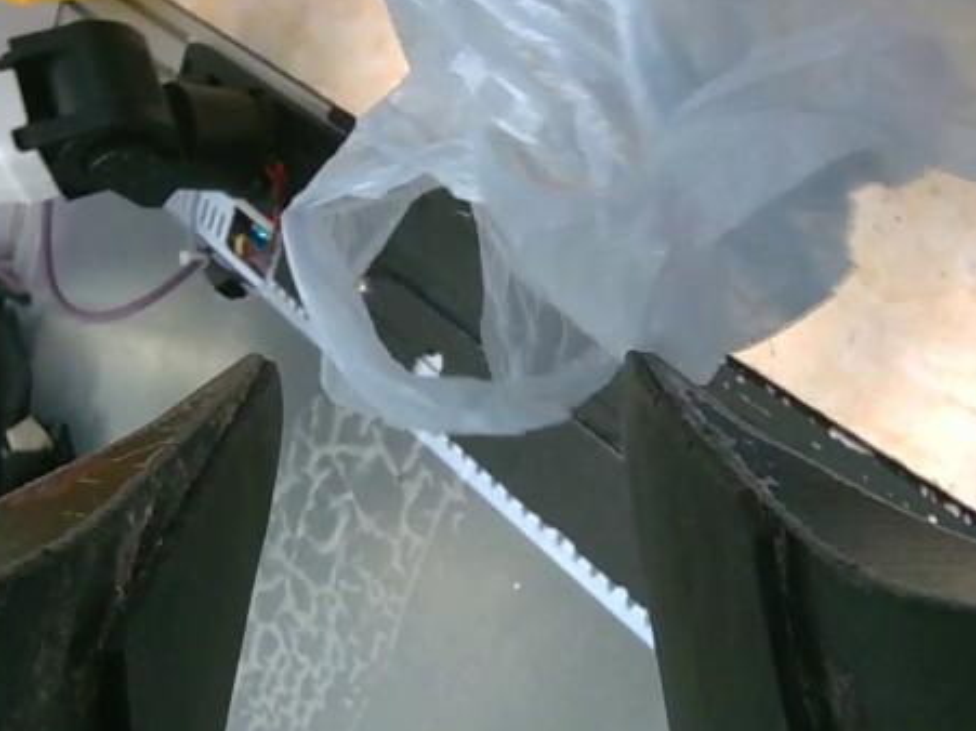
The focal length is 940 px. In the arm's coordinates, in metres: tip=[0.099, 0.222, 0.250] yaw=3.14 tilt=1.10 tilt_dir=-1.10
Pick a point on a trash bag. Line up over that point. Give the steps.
Trash bag: at (739, 18)
Where the gripper would land: (916, 322)
Error right in the picture ≈ 0.029 m (measured parallel to the ground, though from here the point appears left of the landing spot)
Error up in the picture ≈ 0.061 m
Picture right, in the arm's axes = (cos(yaw), sin(yaw)) = (cos(3.14), sin(3.14)) = (-1.000, 0.002)
Picture up, in the arm's axes = (-sin(yaw), cos(yaw)) = (-0.002, -1.000)
Move = error right × picture right + error up × picture up = 0.029 × (-1.000, 0.002) + 0.061 × (-0.002, -1.000) = (-0.029, -0.061) m
Target = tip + move = (0.099, 0.222) + (-0.029, -0.061) = (0.070, 0.161) m
Distance to move = √((-0.029)² + (-0.061)²) = 0.068 m
Lined up already (within 0.02 m)? 0.068 ≥ 0.02, so no
